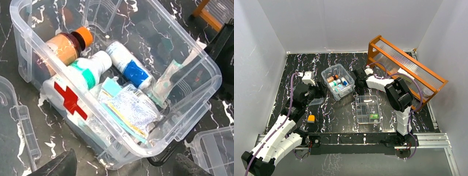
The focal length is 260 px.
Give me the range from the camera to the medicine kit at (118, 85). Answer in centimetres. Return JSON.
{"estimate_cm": 37.7}
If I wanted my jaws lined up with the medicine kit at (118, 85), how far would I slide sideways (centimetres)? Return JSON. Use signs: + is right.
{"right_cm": -1.2}
